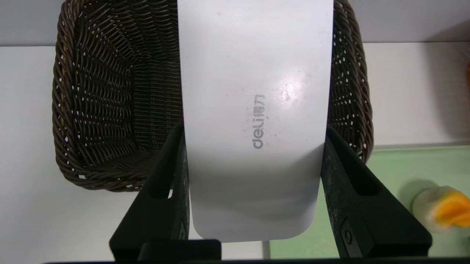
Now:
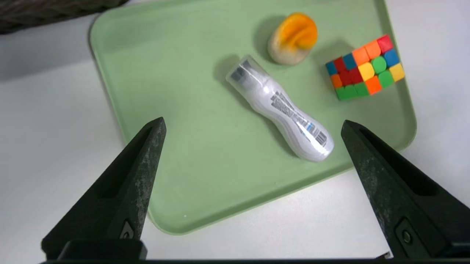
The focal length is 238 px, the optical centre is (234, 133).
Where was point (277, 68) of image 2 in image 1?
hidden
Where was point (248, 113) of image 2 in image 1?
out of view
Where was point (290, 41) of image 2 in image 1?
[449, 220]
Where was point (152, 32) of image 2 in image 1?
hidden
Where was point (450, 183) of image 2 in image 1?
out of view
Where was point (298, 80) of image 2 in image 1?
[439, 248]
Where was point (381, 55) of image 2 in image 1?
out of view
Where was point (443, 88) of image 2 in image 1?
out of view
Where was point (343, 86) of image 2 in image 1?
out of view
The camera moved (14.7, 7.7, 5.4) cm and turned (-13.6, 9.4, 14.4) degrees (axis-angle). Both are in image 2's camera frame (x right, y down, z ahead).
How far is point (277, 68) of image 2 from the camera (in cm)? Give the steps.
Same point in image 1: hidden, so can't triangulate
Depth by eye ≈ 30.8 cm
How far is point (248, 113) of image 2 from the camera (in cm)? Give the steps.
Same point in image 1: out of view, so can't triangulate
Depth by eye ≈ 30.1 cm
